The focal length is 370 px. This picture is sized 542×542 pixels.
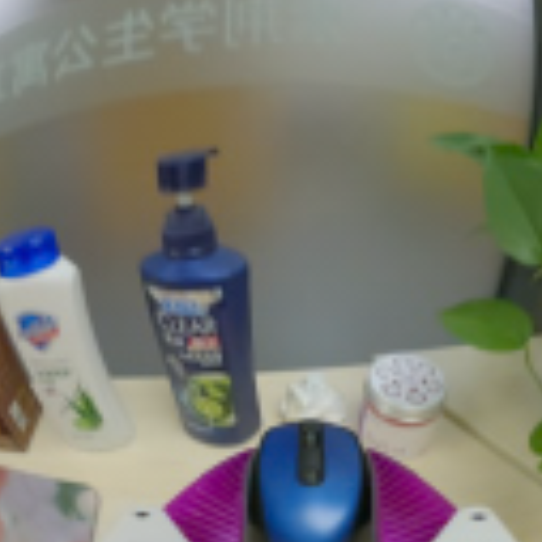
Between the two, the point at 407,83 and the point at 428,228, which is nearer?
the point at 407,83

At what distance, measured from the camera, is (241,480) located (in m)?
0.107

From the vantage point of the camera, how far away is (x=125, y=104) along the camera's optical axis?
13.90 inches

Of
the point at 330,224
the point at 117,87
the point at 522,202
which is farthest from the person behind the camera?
the point at 330,224

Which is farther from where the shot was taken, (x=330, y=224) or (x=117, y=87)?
(x=330, y=224)

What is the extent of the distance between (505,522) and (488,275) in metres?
0.356

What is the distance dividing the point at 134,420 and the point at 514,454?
0.372 meters

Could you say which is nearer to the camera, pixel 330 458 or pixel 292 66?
pixel 330 458

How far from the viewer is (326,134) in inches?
15.06

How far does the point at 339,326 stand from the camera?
49.2 centimetres

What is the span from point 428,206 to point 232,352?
1.003 ft

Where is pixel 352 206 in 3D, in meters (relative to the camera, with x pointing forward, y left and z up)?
(0.421, -0.092, 0.075)

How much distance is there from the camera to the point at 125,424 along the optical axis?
0.301m

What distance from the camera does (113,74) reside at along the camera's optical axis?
13.24 inches

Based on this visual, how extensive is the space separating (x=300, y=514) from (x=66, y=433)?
0.927 ft

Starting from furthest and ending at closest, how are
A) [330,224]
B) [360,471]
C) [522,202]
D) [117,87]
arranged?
[330,224], [117,87], [522,202], [360,471]

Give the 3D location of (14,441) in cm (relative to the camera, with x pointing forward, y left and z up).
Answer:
(27.1, 26.0, -15.5)

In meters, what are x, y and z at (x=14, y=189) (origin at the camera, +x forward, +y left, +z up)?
(0.377, 0.324, 0.112)

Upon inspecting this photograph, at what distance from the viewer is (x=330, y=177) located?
40.5cm

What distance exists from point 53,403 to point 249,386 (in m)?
0.174

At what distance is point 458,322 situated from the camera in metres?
0.236

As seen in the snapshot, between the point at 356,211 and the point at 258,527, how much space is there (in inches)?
14.66

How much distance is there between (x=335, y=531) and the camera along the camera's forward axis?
90 mm
